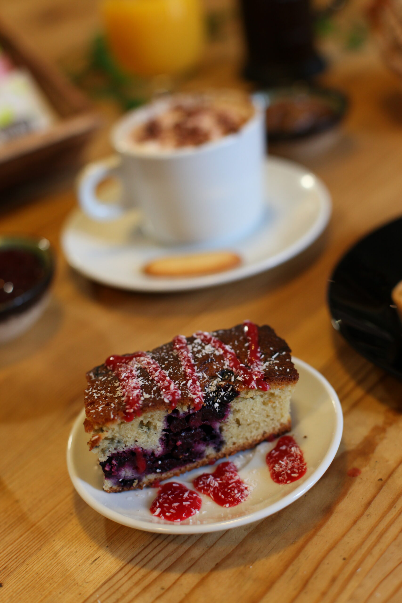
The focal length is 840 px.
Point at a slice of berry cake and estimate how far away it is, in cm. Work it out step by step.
Pixel: (187, 404)
Edge pixels: (90, 442), (290, 362)
Apparent size = √((290 - 90)² + (442 - 362)²) = 215 px
Actual size ≈ 10.9 cm
Distance from the camera = focal length × actual size / apparent size = 840 × 10.9 / 215 = 42.6 cm
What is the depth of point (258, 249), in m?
0.569
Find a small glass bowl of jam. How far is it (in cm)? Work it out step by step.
Pixel: (303, 120)
Edge pixels: (267, 132), (347, 104)
Apparent size = √((347 - 267)² + (132 - 104)²) = 85 px
Actual size ≈ 7.0 cm
Distance from the camera = focal length × actual size / apparent size = 840 × 7.0 / 85 = 69.2 cm
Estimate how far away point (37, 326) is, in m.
0.566
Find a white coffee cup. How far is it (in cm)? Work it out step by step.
Pixel: (184, 182)
Edge pixels: (79, 182), (262, 182)
Apparent size = 262 - 79 = 183 px
Actual size ≈ 12.5 cm
Distance from the camera = focal length × actual size / apparent size = 840 × 12.5 / 183 = 57.4 cm
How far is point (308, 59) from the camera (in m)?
0.814
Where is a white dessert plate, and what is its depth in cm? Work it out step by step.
Pixel: (250, 466)
Edge pixels: (91, 505), (339, 435)
Apparent size = √((339 - 91)² + (505 - 435)²) = 258 px
Actual size ≈ 12.9 cm
Distance from the camera = focal length × actual size / apparent size = 840 × 12.9 / 258 = 42.0 cm
